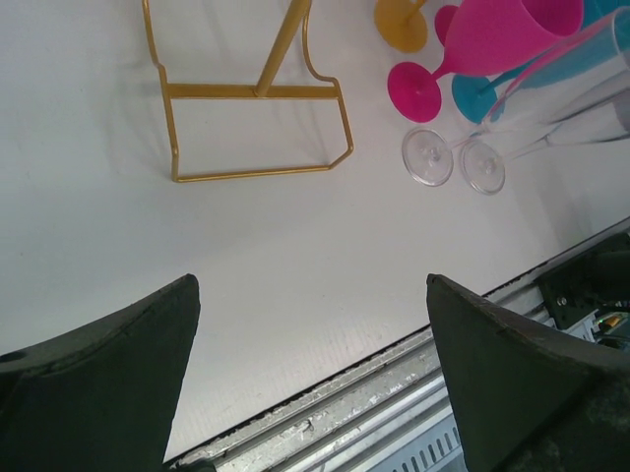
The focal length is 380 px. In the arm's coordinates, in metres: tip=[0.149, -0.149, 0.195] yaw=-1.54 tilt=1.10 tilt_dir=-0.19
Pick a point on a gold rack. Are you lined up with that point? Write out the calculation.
Gold rack: pixel (259, 90)
Where the gripper would land, going straight down: (227, 295)
Offset right in the image ≈ 0.010 m
Offset up in the image ≈ 0.159 m
Image right, in the arm's axes = (cos(yaw), sin(yaw)) = (cos(-1.54), sin(-1.54)) = (0.031, -1.000)
Image up, in the arm's axes = (-sin(yaw), cos(yaw)) = (1.000, 0.031)
Move = offset right × image right + offset up × image up = 0.010 × (0.031, -1.000) + 0.159 × (1.000, 0.031) = (0.159, -0.005) m
Goal = tip + move = (0.149, -0.149) + (0.159, -0.005) = (0.308, -0.154) m
Distance to move = √(0.159² + (-0.005)²) = 0.159 m
Lined up (within 0.02 m)? 0.159 ≥ 0.02, so no
